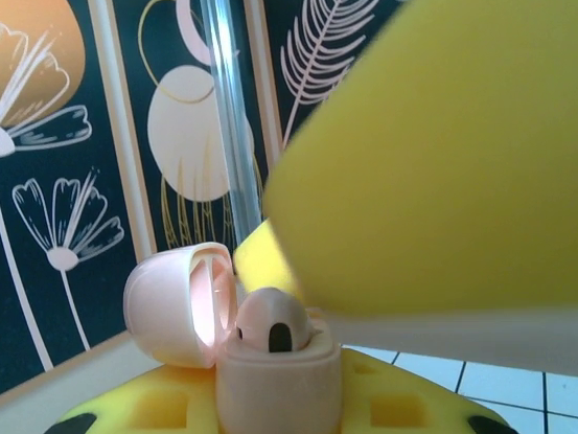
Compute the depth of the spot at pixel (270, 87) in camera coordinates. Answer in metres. 0.792
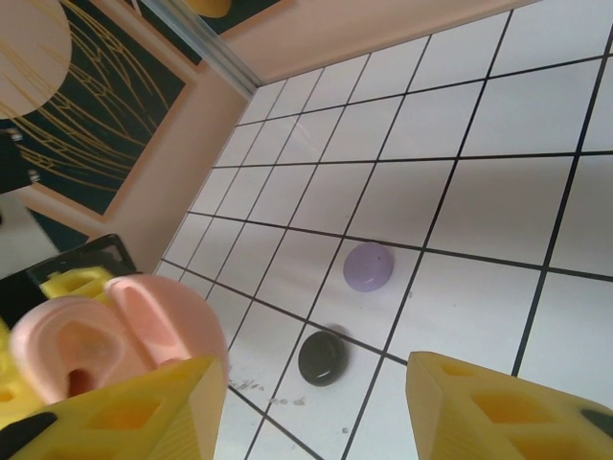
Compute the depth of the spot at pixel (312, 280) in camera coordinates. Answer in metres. 0.420
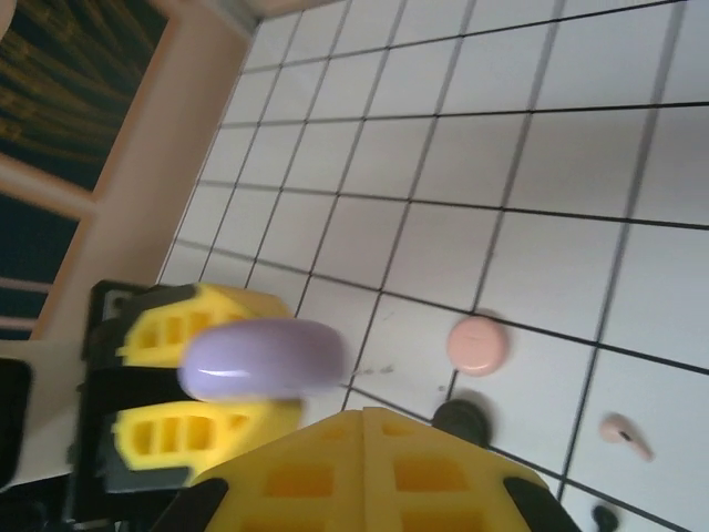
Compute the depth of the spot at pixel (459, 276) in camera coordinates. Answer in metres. 0.402
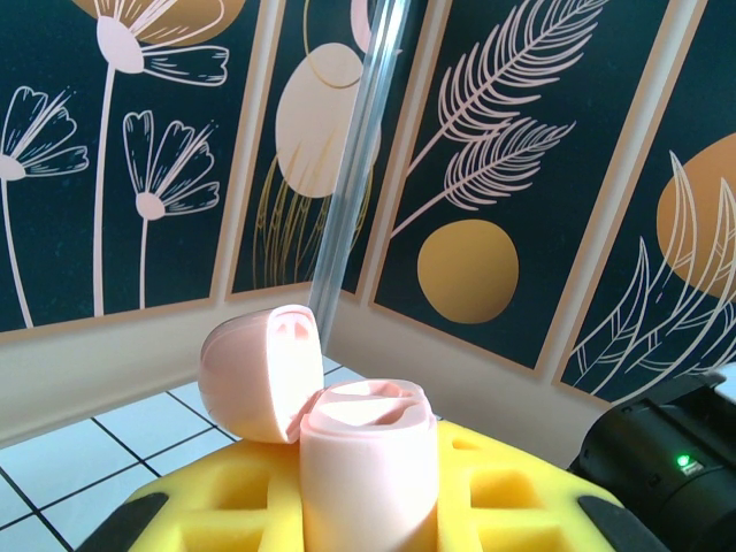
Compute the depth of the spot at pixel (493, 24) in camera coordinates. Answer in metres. 0.708
